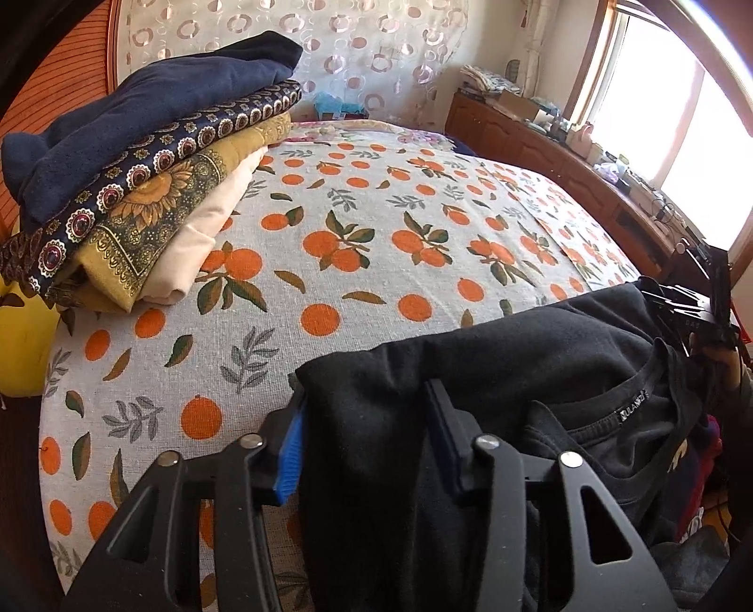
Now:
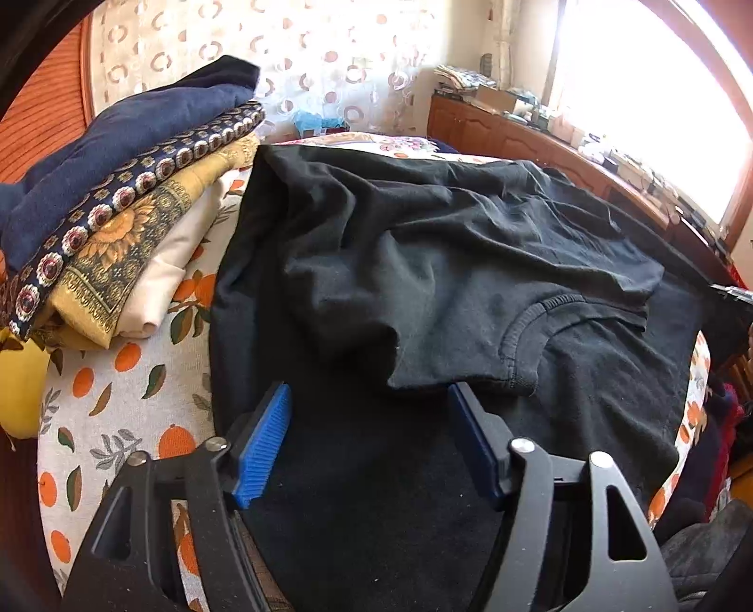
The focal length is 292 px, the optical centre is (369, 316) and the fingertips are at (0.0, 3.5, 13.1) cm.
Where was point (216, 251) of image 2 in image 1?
[246, 225]
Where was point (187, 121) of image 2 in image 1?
[229, 91]
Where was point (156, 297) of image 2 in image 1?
[187, 264]
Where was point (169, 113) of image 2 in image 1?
[213, 81]
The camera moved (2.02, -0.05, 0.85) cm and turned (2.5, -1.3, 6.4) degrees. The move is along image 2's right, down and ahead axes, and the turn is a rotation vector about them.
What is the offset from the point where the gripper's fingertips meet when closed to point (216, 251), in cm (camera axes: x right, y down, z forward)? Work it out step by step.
In image 1: (246, 225)
Lens distortion: too large to triangulate
Estimated depth ≈ 18.8 cm
Right of the camera ≈ -11.1 cm
Down from the camera ≈ -4.7 cm
From the fingertips = (right, down, depth) − fingertips = (-11.1, -4.7, 18.8) − (0.0, 3.5, 13.1) = (-11.1, -8.2, 5.7) cm
Between the fingers? no
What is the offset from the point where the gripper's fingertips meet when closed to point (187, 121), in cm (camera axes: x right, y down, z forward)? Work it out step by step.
In image 1: (229, 91)
Lens distortion: too large to triangulate
Estimated depth ≈ 15.6 cm
Right of the camera ≈ -14.3 cm
Down from the camera ≈ -15.2 cm
From the fingertips = (right, down, depth) − fingertips = (-14.3, -15.2, 15.6) − (0.0, 3.5, 13.1) = (-14.3, -18.7, 2.5) cm
Between the fingers? no
